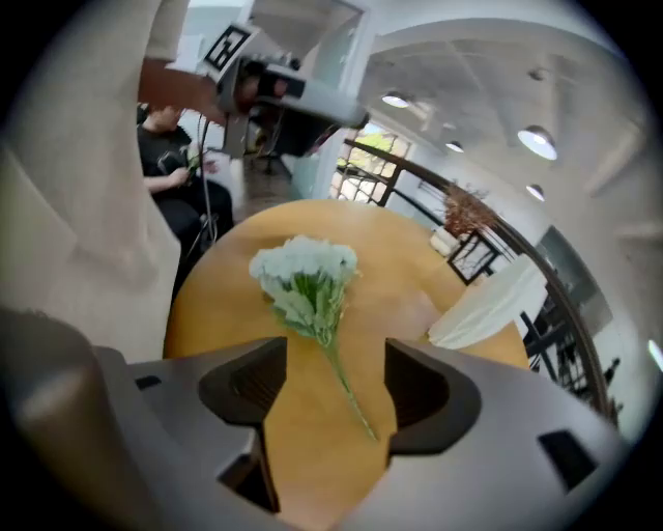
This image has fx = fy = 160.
Prompt: In this picture, how far from the camera is the spot at pixel column 319, row 212? No need to be exact.
Response: Close to 426 mm.

Prompt: Tell me: the spot at pixel column 374, row 323 or the spot at pixel column 296, row 334, which is nearer the camera?
Response: The spot at pixel column 296, row 334 is nearer.

Prompt: Depth check: which is nearer the camera, the spot at pixel column 318, row 214 or the spot at pixel column 372, row 317?
Response: The spot at pixel column 372, row 317, by the look of it.

Prompt: I'd like to know the distance between the spot at pixel column 374, row 323 and the spot at pixel column 319, row 212. No need to be exact.
Response: ~323 mm

